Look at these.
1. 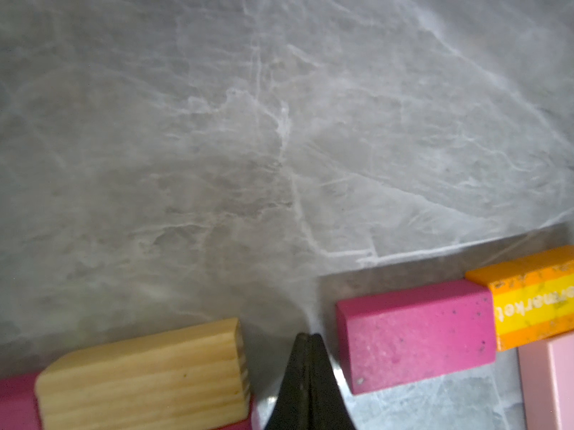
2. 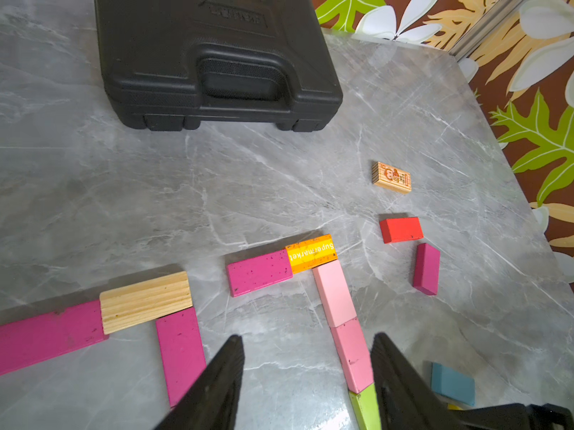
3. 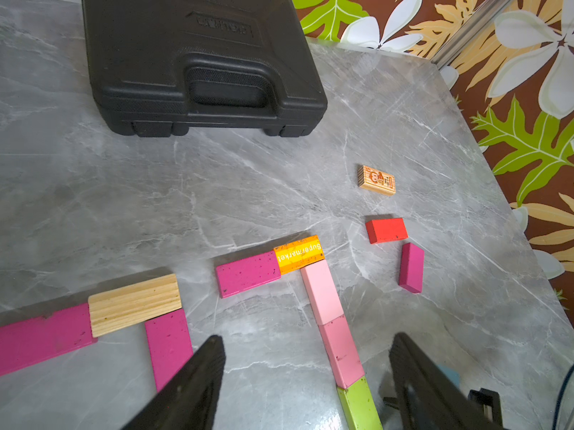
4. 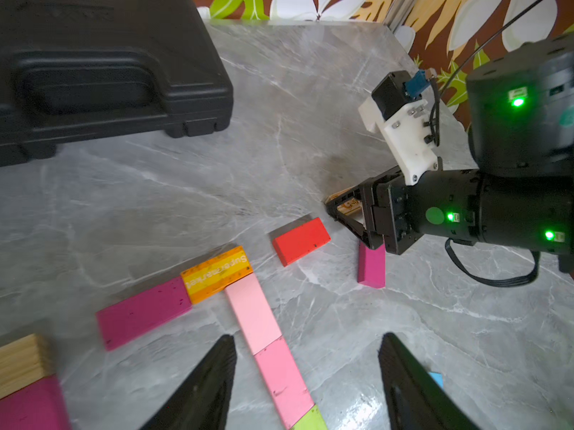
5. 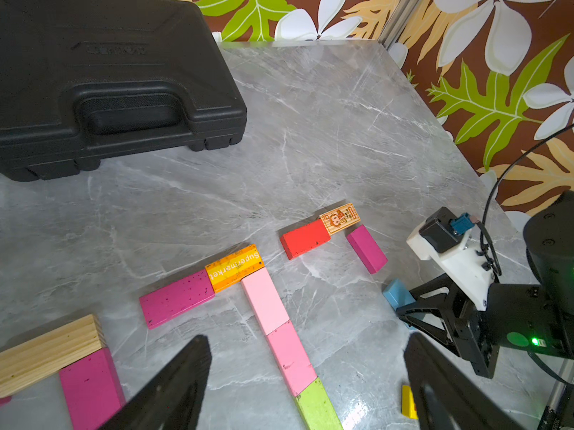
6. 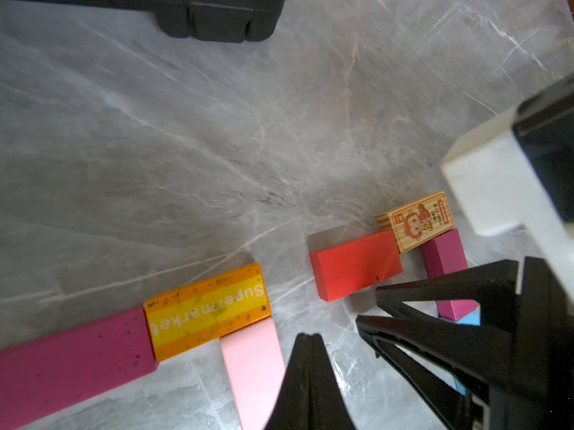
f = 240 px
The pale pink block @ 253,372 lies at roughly 5 inches from the camera.
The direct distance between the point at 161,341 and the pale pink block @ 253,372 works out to 2 inches.
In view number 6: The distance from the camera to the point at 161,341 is 5 inches.
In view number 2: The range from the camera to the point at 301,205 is 11 inches.
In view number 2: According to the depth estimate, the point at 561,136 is 18 inches from the camera.
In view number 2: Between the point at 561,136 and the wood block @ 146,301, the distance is 30 inches.
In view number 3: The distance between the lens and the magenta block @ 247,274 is 10 inches.
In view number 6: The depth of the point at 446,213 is 7 inches.
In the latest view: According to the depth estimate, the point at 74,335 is 4 inches from the camera.
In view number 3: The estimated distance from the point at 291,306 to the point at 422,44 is 26 inches.
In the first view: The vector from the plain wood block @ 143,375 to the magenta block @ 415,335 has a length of 4 inches.
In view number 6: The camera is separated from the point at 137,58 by 6 inches.
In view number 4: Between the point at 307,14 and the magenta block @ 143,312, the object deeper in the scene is the point at 307,14.
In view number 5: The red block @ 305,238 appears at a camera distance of 12 inches.
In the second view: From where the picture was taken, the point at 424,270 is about 12 inches away.
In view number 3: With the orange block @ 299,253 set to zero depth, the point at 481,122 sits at 12 inches.
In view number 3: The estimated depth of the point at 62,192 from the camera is 9 inches.
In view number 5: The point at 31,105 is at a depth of 9 inches.
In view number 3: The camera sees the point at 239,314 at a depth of 10 inches.
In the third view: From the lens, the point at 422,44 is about 22 inches away.
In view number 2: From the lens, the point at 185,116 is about 10 inches away.
